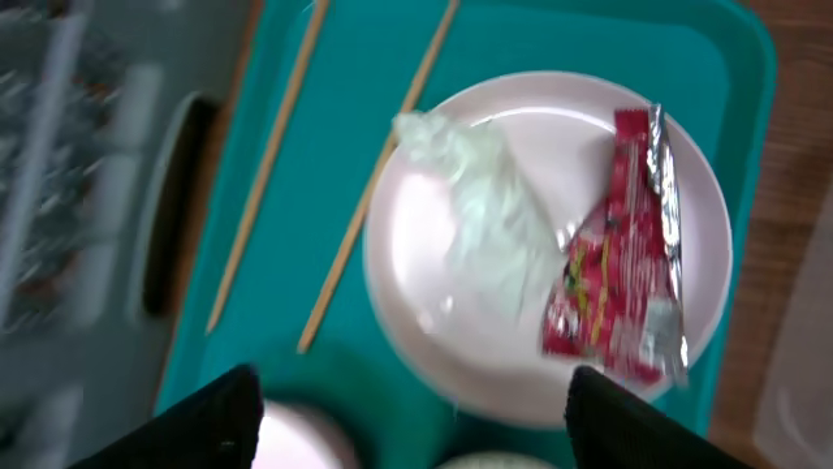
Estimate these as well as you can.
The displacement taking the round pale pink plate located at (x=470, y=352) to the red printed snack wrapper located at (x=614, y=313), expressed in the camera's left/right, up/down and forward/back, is 2.9 in to the right, 1.0 in up and 0.9 in back.
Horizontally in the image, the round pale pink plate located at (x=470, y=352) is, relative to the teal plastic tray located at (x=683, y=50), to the left.
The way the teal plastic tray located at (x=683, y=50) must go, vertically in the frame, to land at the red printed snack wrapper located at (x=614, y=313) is down.
